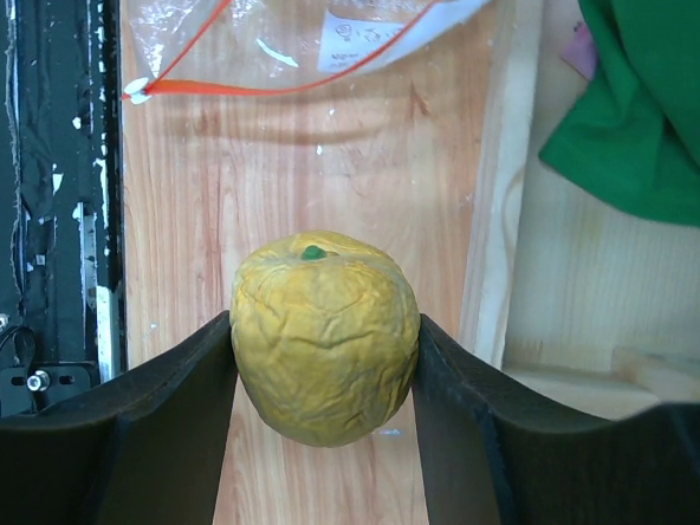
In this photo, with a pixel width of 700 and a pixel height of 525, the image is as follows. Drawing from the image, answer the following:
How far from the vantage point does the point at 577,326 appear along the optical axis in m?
0.287

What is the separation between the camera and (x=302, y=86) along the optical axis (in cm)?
30.7

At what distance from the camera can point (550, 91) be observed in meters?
0.288

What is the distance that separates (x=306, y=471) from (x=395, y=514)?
65 millimetres

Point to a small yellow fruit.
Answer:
[319, 363]

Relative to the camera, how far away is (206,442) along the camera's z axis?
0.107 metres

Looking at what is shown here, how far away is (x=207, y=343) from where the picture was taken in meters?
0.114

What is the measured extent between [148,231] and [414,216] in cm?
18.1

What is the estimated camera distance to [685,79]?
0.221 m

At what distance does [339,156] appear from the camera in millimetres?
305

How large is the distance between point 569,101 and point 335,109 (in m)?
0.148

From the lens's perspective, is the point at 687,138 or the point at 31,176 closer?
the point at 687,138

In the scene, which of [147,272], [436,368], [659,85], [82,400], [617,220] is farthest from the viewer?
[147,272]

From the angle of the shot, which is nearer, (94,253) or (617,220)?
(617,220)

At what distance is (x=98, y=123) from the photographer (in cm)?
31.8

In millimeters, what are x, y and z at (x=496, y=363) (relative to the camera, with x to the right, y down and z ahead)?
(77, 54, 244)

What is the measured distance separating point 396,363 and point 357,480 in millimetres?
217

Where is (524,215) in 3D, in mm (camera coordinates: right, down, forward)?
(109, -29, 289)
